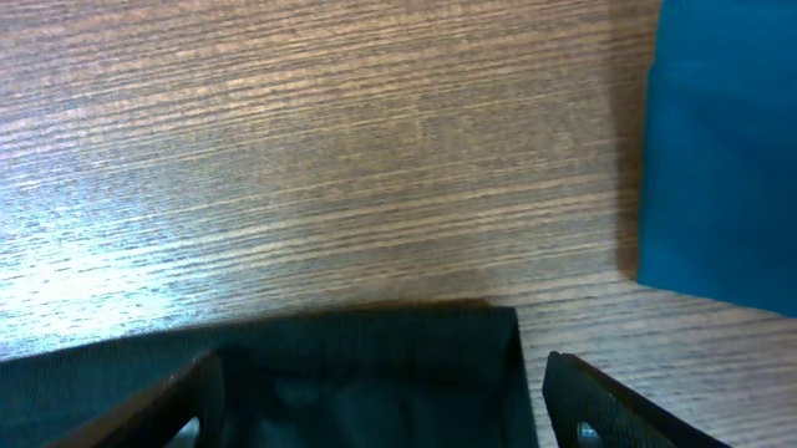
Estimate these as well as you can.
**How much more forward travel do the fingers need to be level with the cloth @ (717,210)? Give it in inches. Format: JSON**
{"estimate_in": 1.0}

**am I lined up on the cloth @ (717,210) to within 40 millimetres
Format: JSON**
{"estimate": false}

